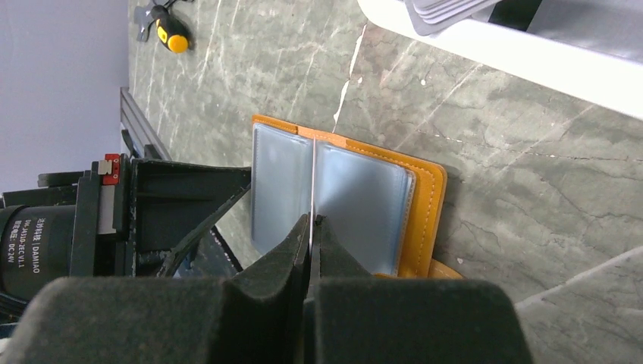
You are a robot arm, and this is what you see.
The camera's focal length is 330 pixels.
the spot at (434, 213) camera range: 0.13 metres
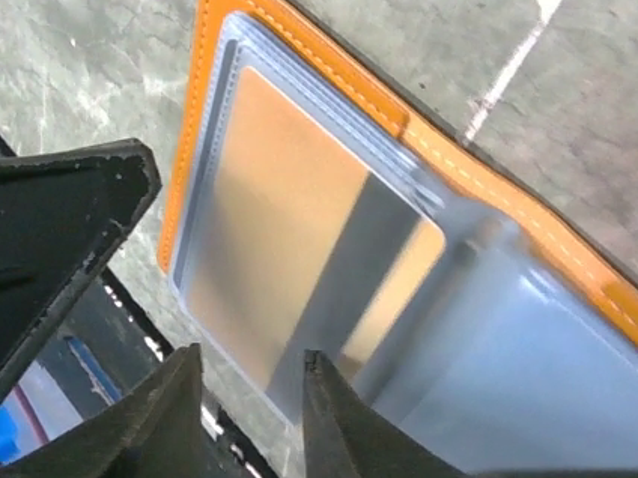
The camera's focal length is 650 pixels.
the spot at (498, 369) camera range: 0.12 metres
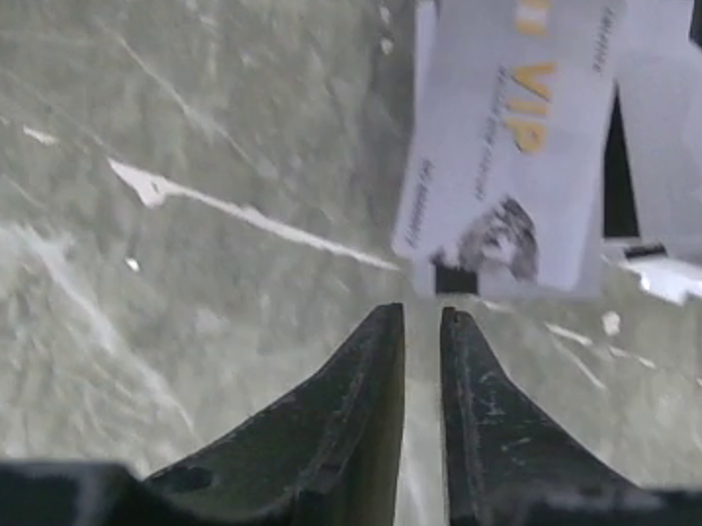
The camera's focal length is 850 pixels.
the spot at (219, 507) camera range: 0.07 metres
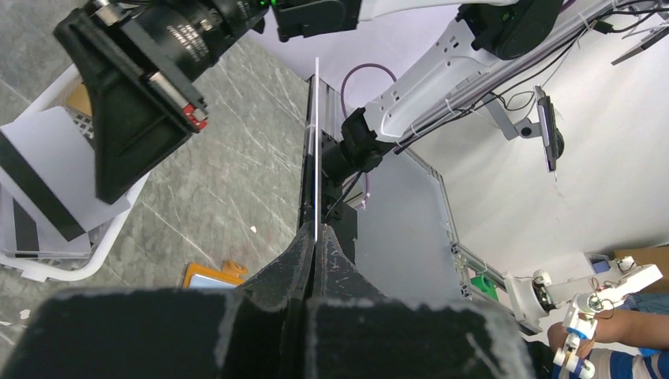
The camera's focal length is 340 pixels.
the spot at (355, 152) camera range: 0.56 metres
